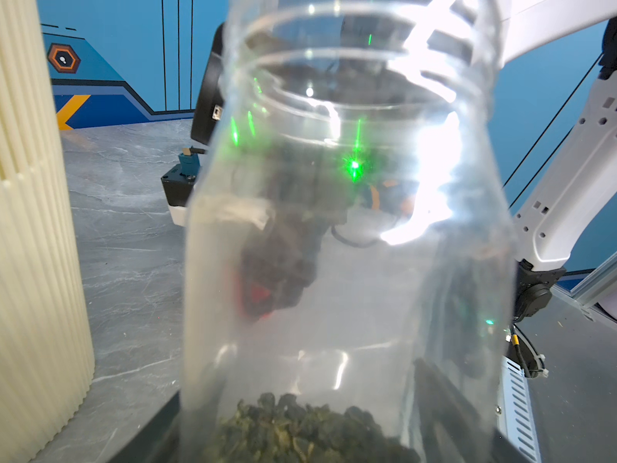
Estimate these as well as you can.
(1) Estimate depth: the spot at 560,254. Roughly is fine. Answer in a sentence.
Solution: From the lens, the spot at 560,254 is about 305 mm away.
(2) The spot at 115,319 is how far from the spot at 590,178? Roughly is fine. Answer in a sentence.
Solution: The 3D distance between the spot at 590,178 and the spot at 115,319 comes to 506 mm.
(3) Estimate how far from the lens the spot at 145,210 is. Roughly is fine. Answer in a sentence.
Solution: The distance from the camera to the spot at 145,210 comes out to 401 mm.
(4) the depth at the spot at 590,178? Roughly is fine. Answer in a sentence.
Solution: From the lens, the spot at 590,178 is about 254 mm away.
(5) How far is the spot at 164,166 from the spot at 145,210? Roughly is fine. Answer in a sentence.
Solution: A straight line from the spot at 164,166 to the spot at 145,210 would be 133 mm long.
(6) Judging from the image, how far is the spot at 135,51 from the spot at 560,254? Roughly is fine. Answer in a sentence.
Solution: The spot at 560,254 lies at a distance from the spot at 135,51 of about 804 mm.
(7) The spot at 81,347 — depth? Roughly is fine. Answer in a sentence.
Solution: The spot at 81,347 has a depth from the camera of 195 mm.
